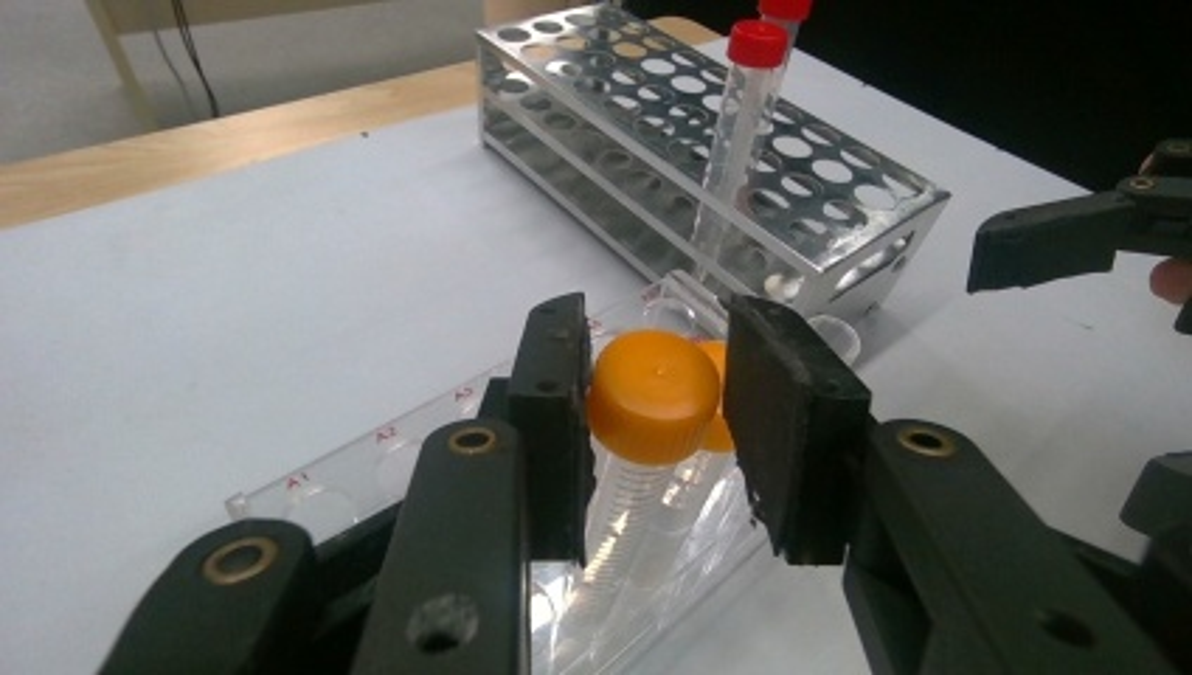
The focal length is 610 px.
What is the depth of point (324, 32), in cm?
209.9
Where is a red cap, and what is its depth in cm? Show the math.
Location: (760, 37)
Edges: (729, 43), (785, 43)
Size in the image = 785 − 729 = 56 px
True size ≈ 2.0 cm
Depth = focal length × true size / size in the image = 610 × 2.0 / 56 = 21.8 cm
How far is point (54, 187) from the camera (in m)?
0.357
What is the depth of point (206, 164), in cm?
38.7
